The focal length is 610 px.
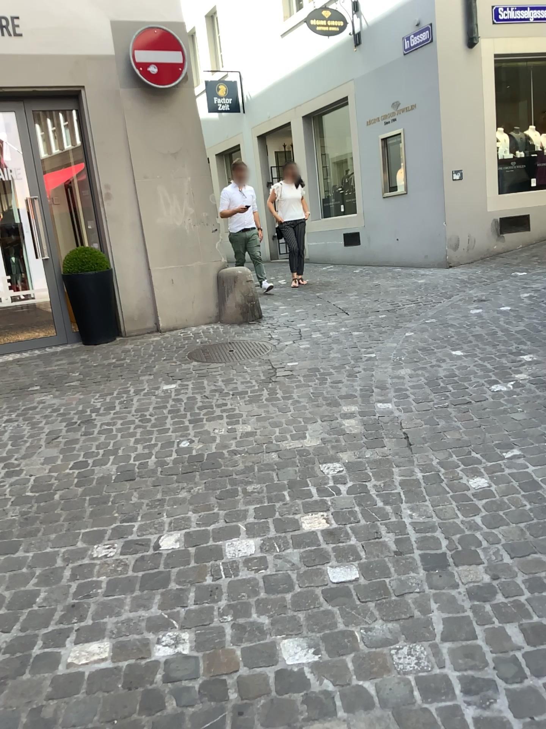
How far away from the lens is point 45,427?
3.65m

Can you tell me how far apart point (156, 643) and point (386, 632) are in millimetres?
688

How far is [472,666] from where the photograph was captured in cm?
163

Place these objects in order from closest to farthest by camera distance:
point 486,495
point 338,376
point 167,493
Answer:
1. point 486,495
2. point 167,493
3. point 338,376

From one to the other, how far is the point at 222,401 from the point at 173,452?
72cm

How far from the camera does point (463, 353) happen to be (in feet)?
13.9

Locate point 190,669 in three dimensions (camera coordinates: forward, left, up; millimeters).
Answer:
(1710, 236, -865)

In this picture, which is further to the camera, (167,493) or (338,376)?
(338,376)

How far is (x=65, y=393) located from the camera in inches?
168

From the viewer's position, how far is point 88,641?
1859mm

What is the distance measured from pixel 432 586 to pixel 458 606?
117 mm

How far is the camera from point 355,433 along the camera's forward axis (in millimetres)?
3180

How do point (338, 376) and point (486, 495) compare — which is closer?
point (486, 495)

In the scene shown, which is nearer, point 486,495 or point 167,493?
point 486,495

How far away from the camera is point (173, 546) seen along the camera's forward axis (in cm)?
231

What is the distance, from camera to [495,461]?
2721 millimetres

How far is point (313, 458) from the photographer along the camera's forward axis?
2938mm

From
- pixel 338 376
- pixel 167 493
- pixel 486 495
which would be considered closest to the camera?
pixel 486 495

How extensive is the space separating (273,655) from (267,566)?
0.43m

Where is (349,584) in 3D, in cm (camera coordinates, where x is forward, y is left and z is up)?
(201, -25, -73)

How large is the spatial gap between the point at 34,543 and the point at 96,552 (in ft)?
0.97

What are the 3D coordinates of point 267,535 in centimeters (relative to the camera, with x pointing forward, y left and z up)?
(234, 3, -67)

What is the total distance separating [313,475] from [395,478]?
0.37m
